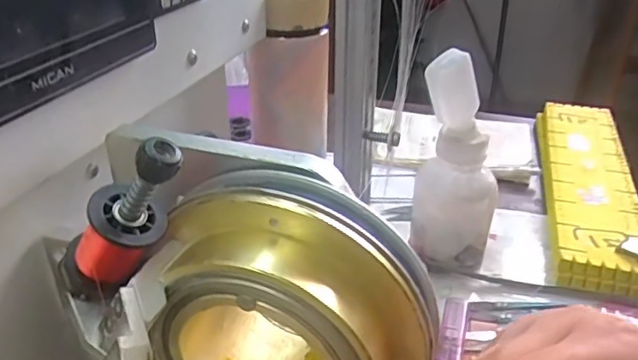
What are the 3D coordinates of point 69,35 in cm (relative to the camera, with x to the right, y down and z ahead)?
(-9.5, -5.5, 22.3)

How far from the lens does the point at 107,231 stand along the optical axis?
0.635 feet

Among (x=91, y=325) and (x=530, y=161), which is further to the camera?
(x=530, y=161)

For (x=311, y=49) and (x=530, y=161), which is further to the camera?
(x=530, y=161)

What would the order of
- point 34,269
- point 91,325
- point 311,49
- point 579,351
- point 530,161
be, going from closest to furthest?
point 579,351 → point 91,325 → point 34,269 → point 311,49 → point 530,161

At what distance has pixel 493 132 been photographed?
27.99 inches

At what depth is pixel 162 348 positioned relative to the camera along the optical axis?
0.22 meters

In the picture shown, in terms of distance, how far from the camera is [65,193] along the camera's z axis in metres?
0.29

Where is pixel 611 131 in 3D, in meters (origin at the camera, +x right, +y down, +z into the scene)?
(0.355, -0.059, 0.677)

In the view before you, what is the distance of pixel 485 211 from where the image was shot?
1.486 feet

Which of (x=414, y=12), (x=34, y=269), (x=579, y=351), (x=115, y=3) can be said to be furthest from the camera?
(x=414, y=12)

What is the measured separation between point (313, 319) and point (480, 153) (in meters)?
0.29

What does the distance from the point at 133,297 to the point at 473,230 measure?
0.32 meters

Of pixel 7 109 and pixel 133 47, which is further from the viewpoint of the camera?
pixel 133 47

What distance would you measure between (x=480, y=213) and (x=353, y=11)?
19.8 cm

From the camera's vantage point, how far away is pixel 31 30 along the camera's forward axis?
0.675 ft

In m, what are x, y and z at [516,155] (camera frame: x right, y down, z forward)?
(0.230, -0.028, 0.653)

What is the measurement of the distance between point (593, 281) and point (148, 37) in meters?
0.39

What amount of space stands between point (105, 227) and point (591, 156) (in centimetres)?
57.1

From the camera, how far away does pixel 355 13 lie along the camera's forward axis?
0.35 m

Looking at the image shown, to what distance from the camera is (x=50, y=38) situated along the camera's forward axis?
21.5cm

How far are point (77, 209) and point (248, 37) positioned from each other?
0.16 m

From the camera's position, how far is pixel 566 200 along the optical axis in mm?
543
